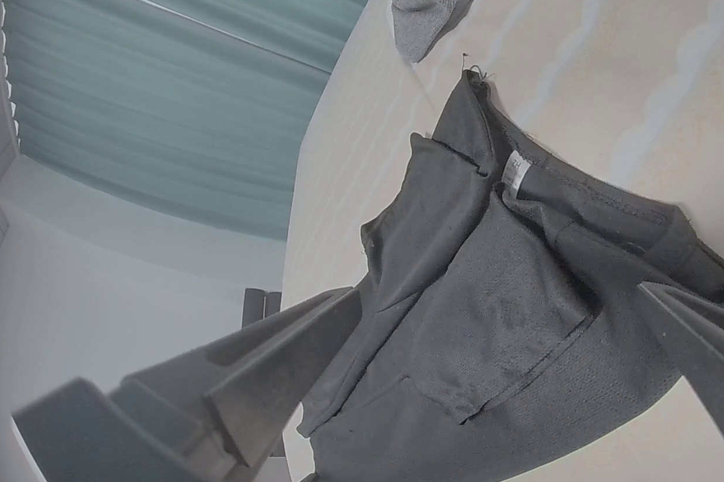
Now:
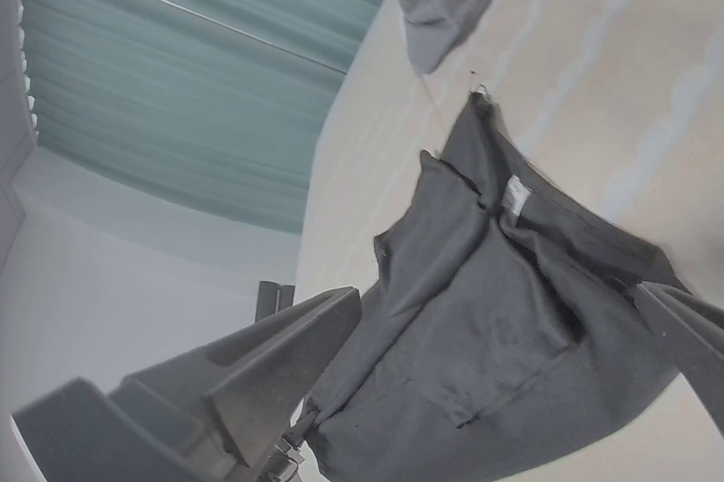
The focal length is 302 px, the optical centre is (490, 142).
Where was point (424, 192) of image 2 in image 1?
[416, 174]
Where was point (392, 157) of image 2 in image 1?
[380, 148]
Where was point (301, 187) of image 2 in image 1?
[286, 190]
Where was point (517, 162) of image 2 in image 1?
[515, 137]
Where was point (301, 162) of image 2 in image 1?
[287, 165]
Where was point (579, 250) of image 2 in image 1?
[589, 218]
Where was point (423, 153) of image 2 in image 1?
[414, 136]
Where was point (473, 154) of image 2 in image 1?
[468, 129]
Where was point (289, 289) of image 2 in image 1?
[275, 296]
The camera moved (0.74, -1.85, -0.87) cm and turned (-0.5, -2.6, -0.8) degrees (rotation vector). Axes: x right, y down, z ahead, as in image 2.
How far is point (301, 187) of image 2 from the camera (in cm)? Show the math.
Match in image 1: (286, 190)
Lens distortion: too large to triangulate
Depth by eye ~ 200.6 cm
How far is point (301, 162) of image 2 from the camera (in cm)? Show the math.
Match in image 1: (287, 165)
Lens distortion: too large to triangulate
Depth by eye ~ 188.1 cm
